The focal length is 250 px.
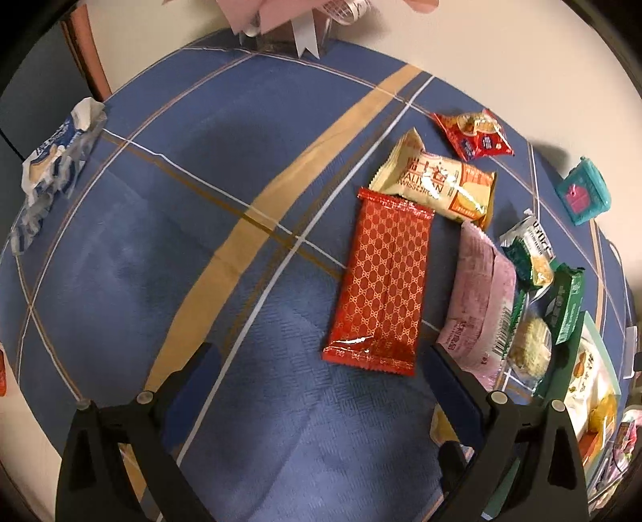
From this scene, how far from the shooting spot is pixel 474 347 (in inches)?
4.93

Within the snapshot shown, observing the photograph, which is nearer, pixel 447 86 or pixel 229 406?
pixel 229 406

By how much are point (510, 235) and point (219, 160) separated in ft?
0.849

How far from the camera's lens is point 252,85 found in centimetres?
21.4

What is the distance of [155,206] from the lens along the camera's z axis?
0.526 feet

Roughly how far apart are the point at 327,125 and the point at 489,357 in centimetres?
22.9

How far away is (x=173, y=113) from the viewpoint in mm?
194

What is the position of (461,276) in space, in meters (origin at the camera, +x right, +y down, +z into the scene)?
(0.097, 0.001, 0.150)

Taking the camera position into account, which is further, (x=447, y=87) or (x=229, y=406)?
(x=447, y=87)

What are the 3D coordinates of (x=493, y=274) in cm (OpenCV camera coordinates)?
(11.6, -0.1, 13.6)

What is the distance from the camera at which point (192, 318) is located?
0.141m

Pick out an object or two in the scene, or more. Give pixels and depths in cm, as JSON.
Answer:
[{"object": "bench", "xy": [169, 225], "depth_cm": 15.7}, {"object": "small red snack packet", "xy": [475, 134], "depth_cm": 18.4}]

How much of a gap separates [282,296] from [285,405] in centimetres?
6.8

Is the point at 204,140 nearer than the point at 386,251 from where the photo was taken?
No

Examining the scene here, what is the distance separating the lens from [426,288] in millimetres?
162

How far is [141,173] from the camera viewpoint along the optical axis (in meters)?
0.169

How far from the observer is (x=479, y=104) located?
263 millimetres

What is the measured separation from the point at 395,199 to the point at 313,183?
0.062 m
